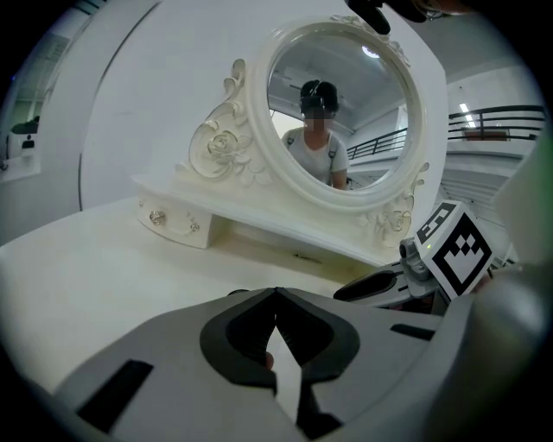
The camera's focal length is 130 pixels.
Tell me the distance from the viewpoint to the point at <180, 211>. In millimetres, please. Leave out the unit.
180
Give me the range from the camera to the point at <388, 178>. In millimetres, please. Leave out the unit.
287
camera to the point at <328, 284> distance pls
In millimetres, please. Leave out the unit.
255
